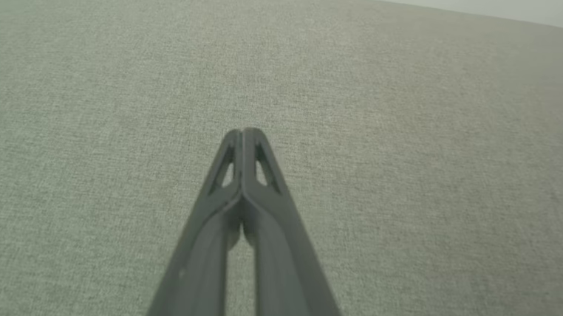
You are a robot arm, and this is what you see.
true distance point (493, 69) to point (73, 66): 347 mm
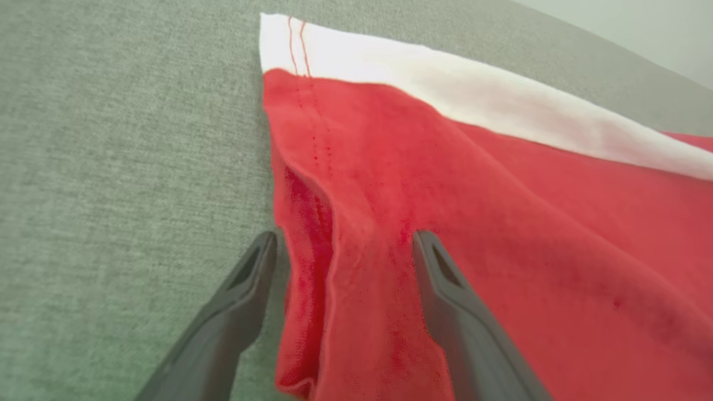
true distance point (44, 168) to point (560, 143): 211 mm
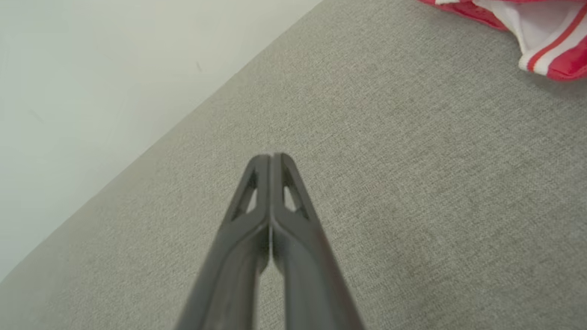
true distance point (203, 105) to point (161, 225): 182 mm
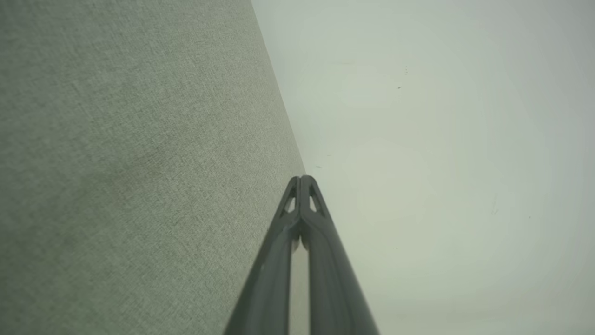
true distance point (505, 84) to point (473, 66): 69 mm
